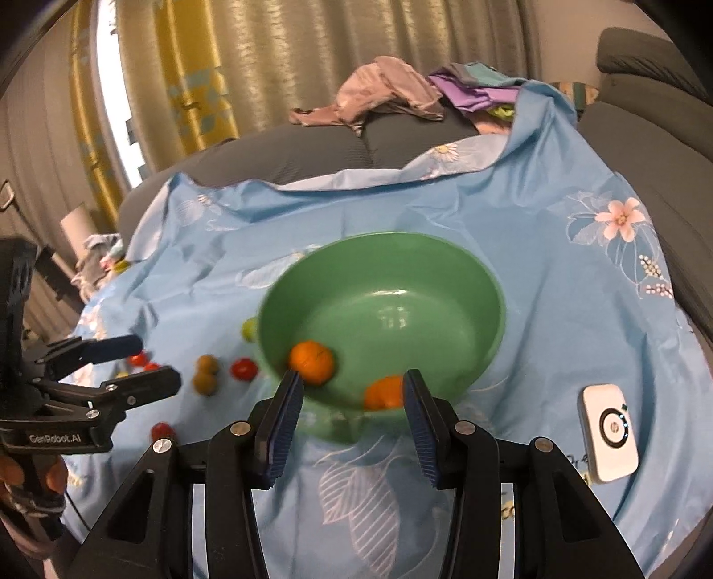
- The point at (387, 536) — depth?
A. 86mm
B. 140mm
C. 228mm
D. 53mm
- B
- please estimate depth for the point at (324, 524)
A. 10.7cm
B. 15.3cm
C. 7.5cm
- B
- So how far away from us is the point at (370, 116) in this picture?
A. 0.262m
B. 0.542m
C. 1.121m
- B
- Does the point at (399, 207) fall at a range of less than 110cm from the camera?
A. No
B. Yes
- B
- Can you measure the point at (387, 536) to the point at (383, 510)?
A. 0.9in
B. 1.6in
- A
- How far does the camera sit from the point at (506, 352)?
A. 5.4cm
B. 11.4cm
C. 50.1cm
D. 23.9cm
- D
